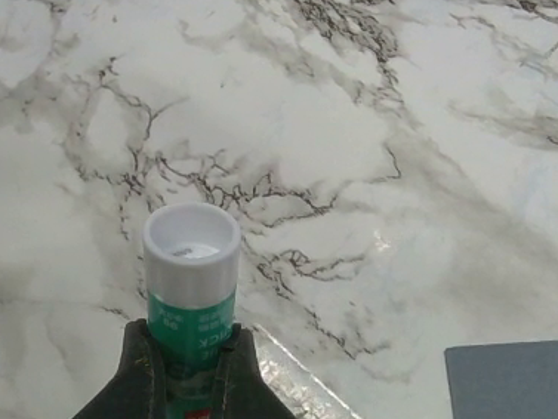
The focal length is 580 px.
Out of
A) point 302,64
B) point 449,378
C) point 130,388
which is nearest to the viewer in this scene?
point 130,388

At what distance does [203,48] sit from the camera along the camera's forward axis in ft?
0.912

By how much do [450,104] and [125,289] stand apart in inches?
5.44

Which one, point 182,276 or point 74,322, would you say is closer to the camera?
point 182,276

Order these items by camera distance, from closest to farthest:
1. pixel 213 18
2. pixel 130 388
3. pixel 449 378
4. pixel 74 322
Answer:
pixel 130 388
pixel 449 378
pixel 74 322
pixel 213 18

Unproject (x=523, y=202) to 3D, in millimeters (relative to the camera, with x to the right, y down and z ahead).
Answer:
(78, -2, 195)

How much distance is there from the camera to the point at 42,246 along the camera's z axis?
0.734 ft

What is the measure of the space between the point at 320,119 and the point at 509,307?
10.2cm

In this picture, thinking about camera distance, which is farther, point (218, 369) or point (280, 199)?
point (280, 199)

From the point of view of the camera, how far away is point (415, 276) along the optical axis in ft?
0.611

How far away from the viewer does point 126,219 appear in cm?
22.3

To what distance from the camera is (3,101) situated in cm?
28.7

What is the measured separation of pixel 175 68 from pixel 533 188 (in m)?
0.162

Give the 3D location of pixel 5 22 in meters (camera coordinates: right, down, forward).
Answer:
(-0.158, -0.108, 0.332)

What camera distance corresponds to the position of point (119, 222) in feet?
0.733

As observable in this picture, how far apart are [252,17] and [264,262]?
0.451ft

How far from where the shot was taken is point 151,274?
11.3 cm

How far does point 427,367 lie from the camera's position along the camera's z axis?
0.550 feet

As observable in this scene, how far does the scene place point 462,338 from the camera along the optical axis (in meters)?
0.171

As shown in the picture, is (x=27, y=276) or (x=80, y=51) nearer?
(x=27, y=276)

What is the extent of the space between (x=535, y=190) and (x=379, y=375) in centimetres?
8.1

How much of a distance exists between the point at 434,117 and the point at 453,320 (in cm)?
8.3

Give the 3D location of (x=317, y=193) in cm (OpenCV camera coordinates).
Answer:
(1.3, -0.5, 21.4)
